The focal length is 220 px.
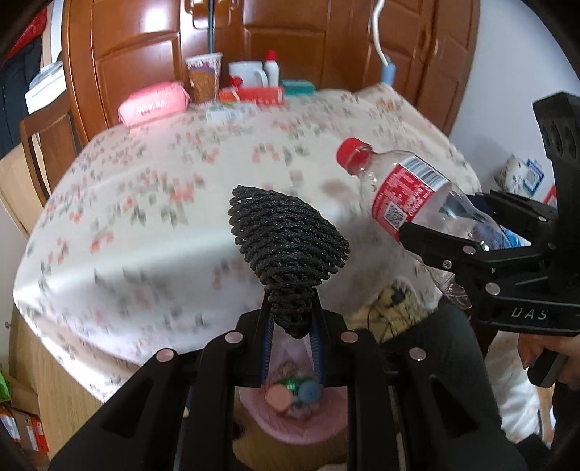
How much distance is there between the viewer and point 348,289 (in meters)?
0.359

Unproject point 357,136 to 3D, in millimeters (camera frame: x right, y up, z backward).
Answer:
(119, 177, -337)

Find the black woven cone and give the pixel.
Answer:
(286, 243)

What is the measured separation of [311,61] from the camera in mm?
478

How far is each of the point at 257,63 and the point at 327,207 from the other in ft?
1.564

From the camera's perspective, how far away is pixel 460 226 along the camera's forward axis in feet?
0.353

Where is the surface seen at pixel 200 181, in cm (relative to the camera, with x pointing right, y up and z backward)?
(-9.7, 6.7, -23.2)

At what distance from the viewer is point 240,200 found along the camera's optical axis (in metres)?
0.113

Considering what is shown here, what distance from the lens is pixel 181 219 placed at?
0.633 ft

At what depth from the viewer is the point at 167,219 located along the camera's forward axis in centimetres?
19.3

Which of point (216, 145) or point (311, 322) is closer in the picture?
point (311, 322)

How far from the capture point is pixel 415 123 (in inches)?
15.59

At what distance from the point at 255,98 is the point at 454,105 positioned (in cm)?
102.3

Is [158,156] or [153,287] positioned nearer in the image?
[153,287]

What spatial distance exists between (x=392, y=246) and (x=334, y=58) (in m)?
0.578

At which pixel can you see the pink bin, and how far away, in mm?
(290, 424), 466 mm

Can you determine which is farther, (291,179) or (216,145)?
(216,145)

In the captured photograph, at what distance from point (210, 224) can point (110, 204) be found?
0.149 meters

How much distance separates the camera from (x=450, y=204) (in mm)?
110
